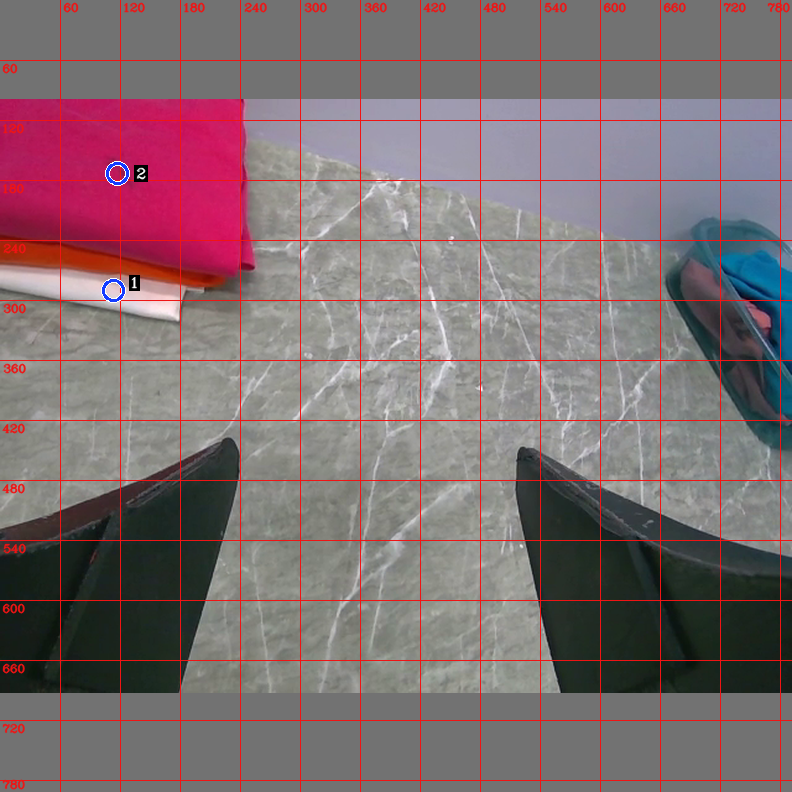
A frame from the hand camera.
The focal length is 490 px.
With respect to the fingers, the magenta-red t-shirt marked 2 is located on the left.
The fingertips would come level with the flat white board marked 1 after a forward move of 22.2 cm.
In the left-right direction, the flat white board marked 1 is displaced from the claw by 21.8 cm left.
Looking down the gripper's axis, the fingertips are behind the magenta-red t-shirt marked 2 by 26.1 cm.
